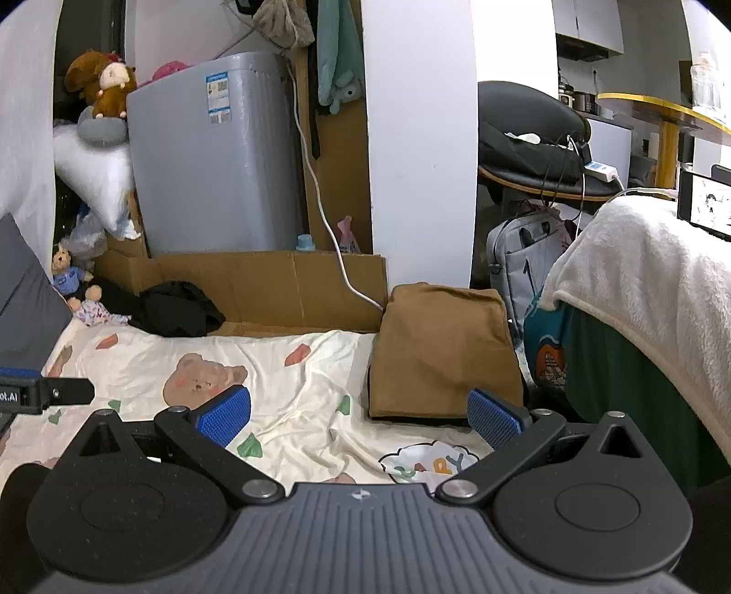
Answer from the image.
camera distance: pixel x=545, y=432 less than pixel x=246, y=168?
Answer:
yes
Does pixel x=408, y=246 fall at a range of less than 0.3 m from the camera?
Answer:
no
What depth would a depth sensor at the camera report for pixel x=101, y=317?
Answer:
Pixel x=101, y=317 has a depth from the camera of 0.913 m.
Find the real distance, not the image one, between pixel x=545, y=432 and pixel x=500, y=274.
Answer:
The distance from pixel x=545, y=432 to pixel x=500, y=274 is 0.783 m.
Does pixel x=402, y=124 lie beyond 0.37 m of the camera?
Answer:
yes
